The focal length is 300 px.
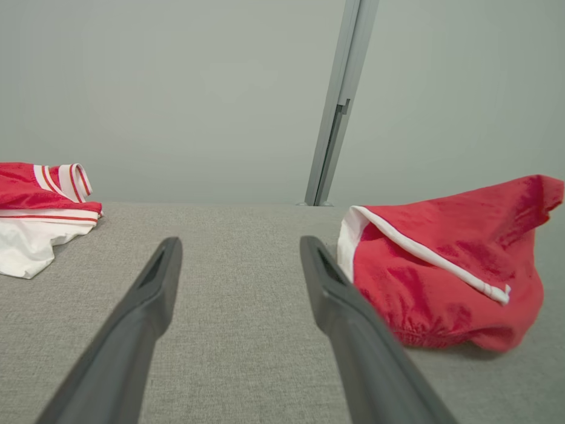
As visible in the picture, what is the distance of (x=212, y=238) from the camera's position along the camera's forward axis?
344mm

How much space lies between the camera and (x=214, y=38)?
23.29 inches

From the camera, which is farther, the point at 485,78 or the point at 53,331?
the point at 485,78

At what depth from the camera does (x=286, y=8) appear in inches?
23.56

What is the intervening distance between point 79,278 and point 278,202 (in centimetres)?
57.1

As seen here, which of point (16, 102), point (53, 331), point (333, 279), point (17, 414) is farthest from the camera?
point (16, 102)

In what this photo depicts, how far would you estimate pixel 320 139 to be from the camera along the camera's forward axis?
2.438 feet

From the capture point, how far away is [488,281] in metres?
0.254

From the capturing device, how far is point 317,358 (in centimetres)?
22.1

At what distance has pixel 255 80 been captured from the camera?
0.646 metres

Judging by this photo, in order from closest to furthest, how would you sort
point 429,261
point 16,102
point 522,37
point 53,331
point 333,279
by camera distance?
point 333,279 < point 53,331 < point 429,261 < point 16,102 < point 522,37

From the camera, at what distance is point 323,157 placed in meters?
0.769

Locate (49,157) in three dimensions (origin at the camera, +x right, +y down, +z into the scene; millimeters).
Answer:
(-517, -124, 606)

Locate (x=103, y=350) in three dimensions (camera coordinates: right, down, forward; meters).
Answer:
(-0.039, 0.030, 0.059)

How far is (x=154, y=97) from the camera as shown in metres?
0.612

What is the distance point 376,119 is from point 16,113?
80.0cm

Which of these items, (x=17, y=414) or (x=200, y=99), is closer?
(x=17, y=414)

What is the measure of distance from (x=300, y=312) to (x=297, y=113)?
1.780 ft

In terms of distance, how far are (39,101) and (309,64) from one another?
1.868 feet

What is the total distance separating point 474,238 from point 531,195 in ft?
0.207

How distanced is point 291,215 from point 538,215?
267mm

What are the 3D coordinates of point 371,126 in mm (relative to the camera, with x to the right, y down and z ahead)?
(216, -207, 763)

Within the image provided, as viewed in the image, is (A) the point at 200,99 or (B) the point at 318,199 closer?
(A) the point at 200,99
